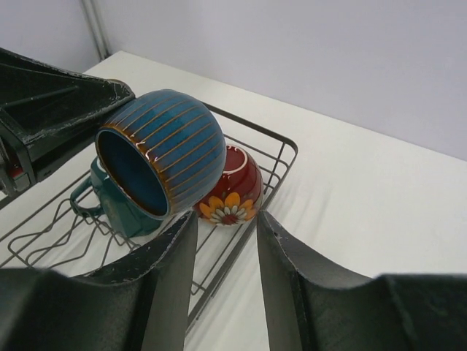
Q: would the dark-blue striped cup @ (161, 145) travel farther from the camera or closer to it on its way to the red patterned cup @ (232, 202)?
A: Farther
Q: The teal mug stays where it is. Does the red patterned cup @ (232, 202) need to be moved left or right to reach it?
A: Left
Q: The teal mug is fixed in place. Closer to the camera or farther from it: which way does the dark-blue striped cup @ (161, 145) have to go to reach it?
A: Farther
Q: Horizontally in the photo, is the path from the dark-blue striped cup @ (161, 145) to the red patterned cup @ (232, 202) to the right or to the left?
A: Right
